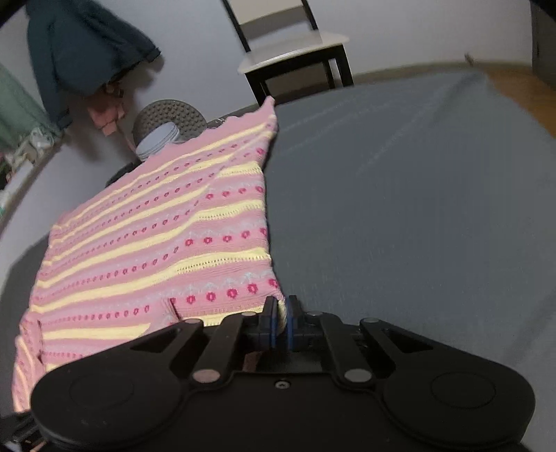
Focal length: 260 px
point <116, 148> → point <428, 300> length (centimetres)	180.2
range offset point <74, 262> behind point <391, 202> (centimetres)	12.0
camera depth of point <116, 148> (centimetres)	134.9
point <366, 218> range from camera (centimetres)	17.7
point <454, 122> depth (centimetres)	19.8
nearer to lens (point <343, 410> / point <428, 300>)	point <343, 410>
